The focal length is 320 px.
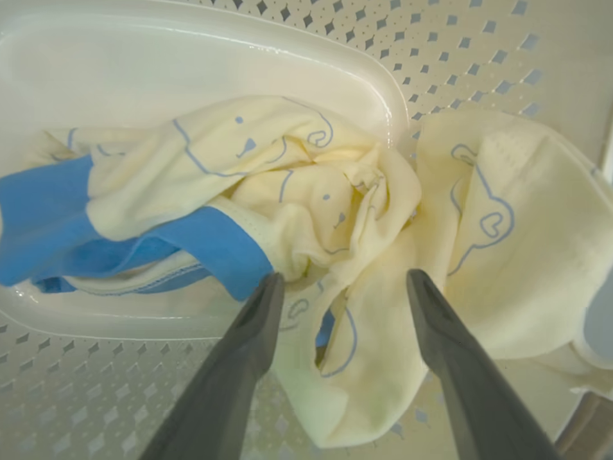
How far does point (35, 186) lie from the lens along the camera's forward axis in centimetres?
12.0

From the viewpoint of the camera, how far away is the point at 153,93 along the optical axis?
0.440 ft

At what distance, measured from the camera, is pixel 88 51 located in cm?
12.3

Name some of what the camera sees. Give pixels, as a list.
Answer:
- clothes (315, 185)
- blue cuff (46, 224)

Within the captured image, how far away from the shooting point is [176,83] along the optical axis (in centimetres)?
13.5

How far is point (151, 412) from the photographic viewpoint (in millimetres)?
152

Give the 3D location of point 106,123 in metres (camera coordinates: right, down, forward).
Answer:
(-0.081, -0.043, 0.133)

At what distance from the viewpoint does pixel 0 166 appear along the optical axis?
127 mm

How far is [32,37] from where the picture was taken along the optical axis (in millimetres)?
116

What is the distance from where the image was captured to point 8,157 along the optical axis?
0.128 metres
